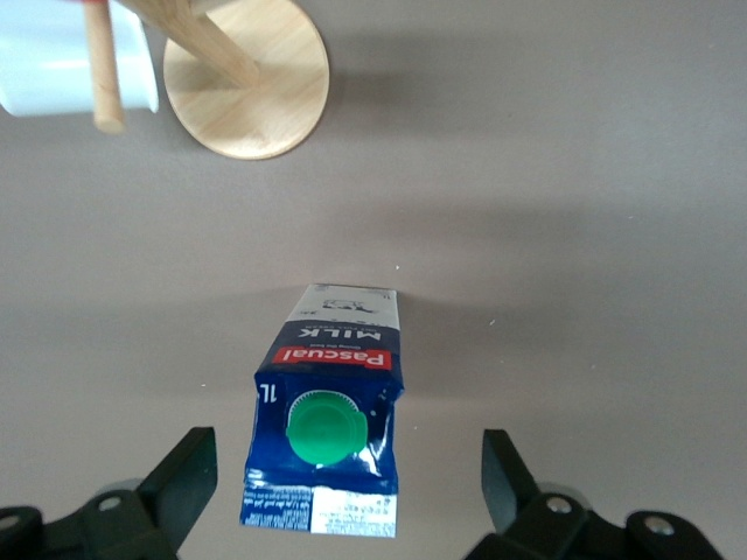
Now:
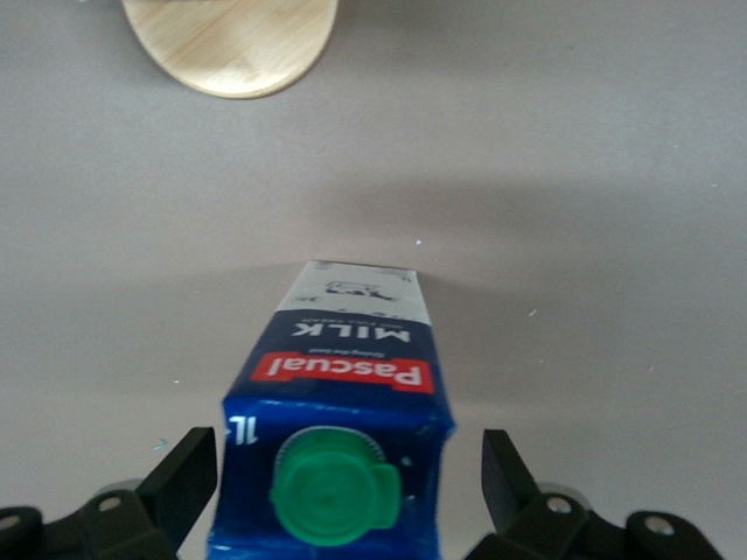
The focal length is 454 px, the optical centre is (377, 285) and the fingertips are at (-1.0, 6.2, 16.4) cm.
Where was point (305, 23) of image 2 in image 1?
[304, 104]
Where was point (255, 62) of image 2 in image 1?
[266, 133]
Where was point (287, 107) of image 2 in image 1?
[291, 166]
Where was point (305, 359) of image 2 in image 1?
[307, 351]
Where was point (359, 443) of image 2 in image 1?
[342, 400]
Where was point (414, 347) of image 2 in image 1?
[383, 342]
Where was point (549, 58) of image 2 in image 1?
[493, 124]
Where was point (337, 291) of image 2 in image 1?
[331, 306]
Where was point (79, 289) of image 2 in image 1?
[127, 310]
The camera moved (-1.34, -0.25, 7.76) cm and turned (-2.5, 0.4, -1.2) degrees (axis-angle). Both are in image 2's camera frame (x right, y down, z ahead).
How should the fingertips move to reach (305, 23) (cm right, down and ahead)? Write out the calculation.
Same point in image 1: (304, 104)
Lens distortion: small
Without the rotation = (304, 104) rotated by (2.5, -0.4, 1.2) degrees = (303, 79)
Disparity in y = 79 − 23 = 56 px
Pixels from centre = 79 − 285 = -206 px
Depth = (focal length × move down − pixels from centre × move ahead) / disparity = (454 × (-0.25) − (-206) × 7.76) / 56 = (-113.5 − (-1598.56)) / 56 = 1485.06 / 56 = 26.5 cm
Right of the camera ≈ -4.3 cm
Down from the camera ≈ -15.4 cm
Offset = (right, down, depth) − fingertips = (-4.3, -15.4, 26.5) − (-1.0, 6.2, 16.4) = (-3.3, -21.6, 10.1) cm
Is that point where the fingertips would close? no
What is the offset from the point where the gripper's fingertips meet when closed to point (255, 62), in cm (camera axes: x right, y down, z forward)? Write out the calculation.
Same point in image 1: (266, 133)
Lens distortion: small
Without the rotation = (266, 133) rotated by (2.5, -0.4, 1.2) degrees = (264, 108)
Disparity in y = 108 − 62 = 46 px
Pixels from centre = 108 − 285 = -177 px
Depth = (focal length × move down − pixels from centre × move ahead) / disparity = (454 × (-0.25) − (-177) × 7.76) / 46 = (-113.5 − (-1373.52)) / 46 = 1260.02 / 46 = 27.4 cm
Right of the camera = (x − centre x) × depth / focal length = (255 − 377) × 27.4 / 454 = -7.4 cm
Down from the camera = (y − centre y) × depth / focal length = (62 − 285) × 27.4 / 454 = -13.5 cm
Offset = (right, down, depth) − fingertips = (-7.4, -13.5, 27.4) − (-1.0, 6.2, 16.4) = (-6.4, -19.7, 11.0) cm
Is that point where the fingertips would close? no
